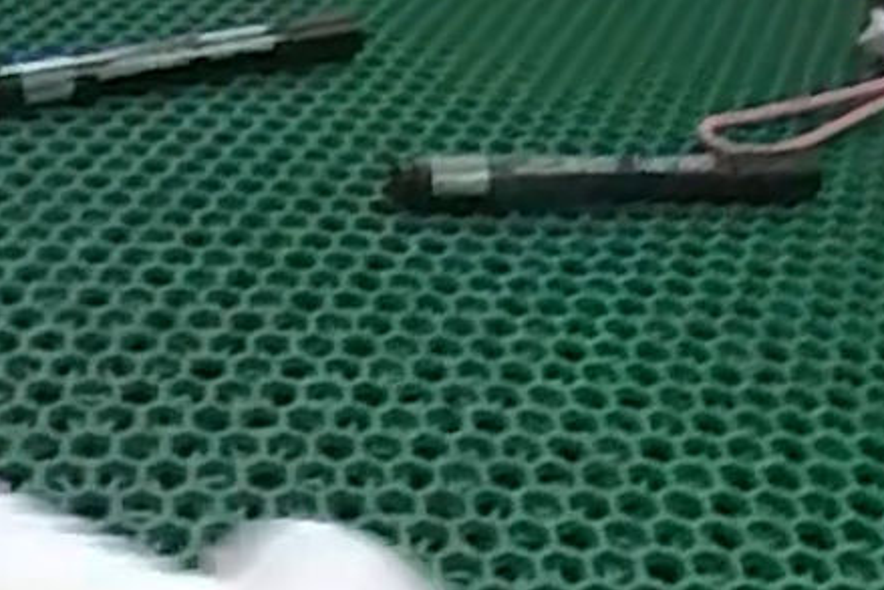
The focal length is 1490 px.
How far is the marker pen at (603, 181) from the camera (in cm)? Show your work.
Opposite edges: (387, 181), (822, 181)
Real size across the line of sight ≈ 13.8 cm
Size in the image = 822 - 387 = 435 px
Depth = focal length · real size / size in the image = 1490 · 13.8 / 435 = 47.3 cm
